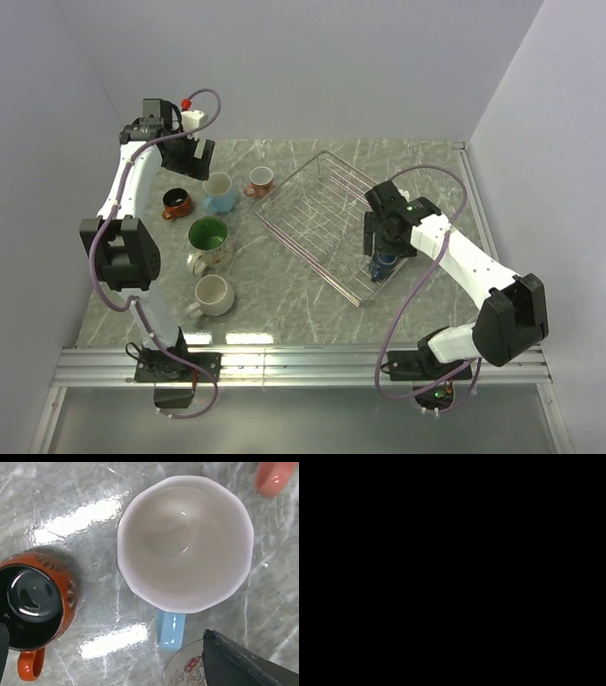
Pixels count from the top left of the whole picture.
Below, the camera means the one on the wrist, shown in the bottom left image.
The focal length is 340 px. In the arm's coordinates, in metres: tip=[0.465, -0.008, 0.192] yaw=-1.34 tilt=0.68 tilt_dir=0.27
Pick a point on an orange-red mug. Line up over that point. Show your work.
Orange-red mug: pixel (26, 606)
Spot straight below the gripper: (120, 576)
Gap right in the image ≈ -0.088 m
Gap up in the image ≈ -0.029 m
Image right, in the arm's axes = (cos(yaw), sin(yaw)) = (cos(-1.34), sin(-1.34)) = (0.229, -0.973)
Image up, in the arm's axes = (-sin(yaw), cos(yaw)) = (0.973, 0.229)
Move = gap right × image right + gap up × image up = -0.088 × (0.229, -0.973) + (-0.029) × (0.973, 0.229) = (-0.048, 0.079) m
New position = tip + move = (0.465, -0.008) + (-0.048, 0.079) = (0.417, 0.071) m
Length of the move = √((-0.048)² + 0.079²) = 0.092 m
Lined up before moving (within 0.02 m)? 0.092 ≥ 0.02, so no
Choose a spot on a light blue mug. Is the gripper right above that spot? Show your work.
Light blue mug: pixel (184, 545)
Spot straight below the gripper: (120, 576)
Gap right in the image ≈ 0.058 m
Gap up in the image ≈ 0.029 m
Image right, in the arm's axes = (cos(yaw), sin(yaw)) = (cos(-1.34), sin(-1.34)) = (0.229, -0.973)
Image up, in the arm's axes = (-sin(yaw), cos(yaw)) = (0.973, 0.229)
Move = gap right × image right + gap up × image up = 0.058 × (0.229, -0.973) + 0.029 × (0.973, 0.229) = (0.041, -0.050) m
New position = tip + move = (0.465, -0.008) + (0.041, -0.050) = (0.506, -0.058) m
Length of the move = √(0.041² + (-0.050)²) = 0.065 m
Lined up (within 0.02 m)? 0.065 ≥ 0.02, so no
